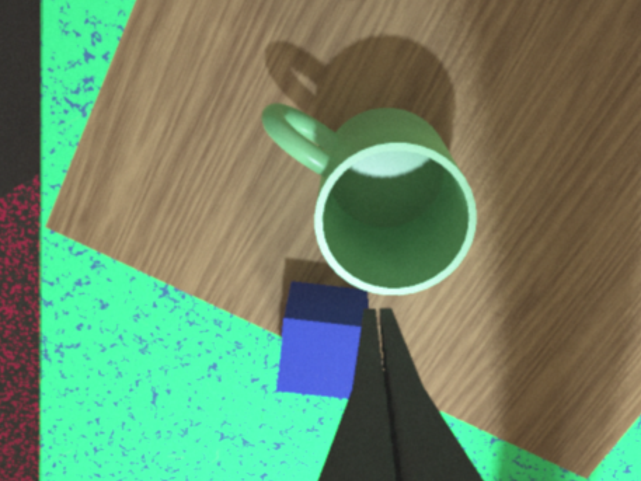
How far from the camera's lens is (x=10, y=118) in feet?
3.403

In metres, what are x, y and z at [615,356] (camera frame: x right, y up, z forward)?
(0.176, -0.069, 0.377)

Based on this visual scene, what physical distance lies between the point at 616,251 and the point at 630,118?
0.075m

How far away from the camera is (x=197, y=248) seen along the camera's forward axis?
0.363 m

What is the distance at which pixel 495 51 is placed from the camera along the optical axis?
0.316 metres

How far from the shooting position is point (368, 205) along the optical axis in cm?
34.5

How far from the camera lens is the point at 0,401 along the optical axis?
1.505 m

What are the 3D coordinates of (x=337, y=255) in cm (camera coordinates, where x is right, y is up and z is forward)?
(0.7, -0.7, 28.1)

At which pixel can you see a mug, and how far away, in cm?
(382, 197), 34.3 cm

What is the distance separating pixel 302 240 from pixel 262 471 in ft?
0.534

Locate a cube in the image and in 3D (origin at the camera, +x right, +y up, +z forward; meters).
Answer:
[320, 340], at (0.000, -0.051, 0.330)

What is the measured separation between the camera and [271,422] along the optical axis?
0.404 meters

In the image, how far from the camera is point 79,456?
0.419 meters

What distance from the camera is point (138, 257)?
0.366 m

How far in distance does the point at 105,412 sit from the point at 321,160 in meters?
0.237

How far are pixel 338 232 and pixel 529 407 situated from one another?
0.181 m
